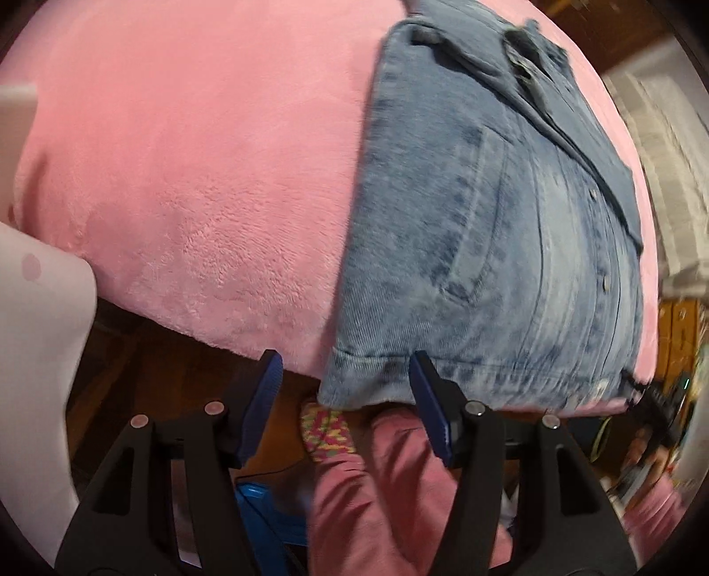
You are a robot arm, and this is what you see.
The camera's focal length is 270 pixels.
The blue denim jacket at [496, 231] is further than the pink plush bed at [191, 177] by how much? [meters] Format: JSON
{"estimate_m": 0.023}
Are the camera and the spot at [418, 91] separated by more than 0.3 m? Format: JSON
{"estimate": false}
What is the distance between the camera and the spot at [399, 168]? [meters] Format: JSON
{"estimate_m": 0.146}
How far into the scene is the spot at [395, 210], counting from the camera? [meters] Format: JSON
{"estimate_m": 0.142}
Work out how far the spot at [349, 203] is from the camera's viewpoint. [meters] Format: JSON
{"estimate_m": 0.143}
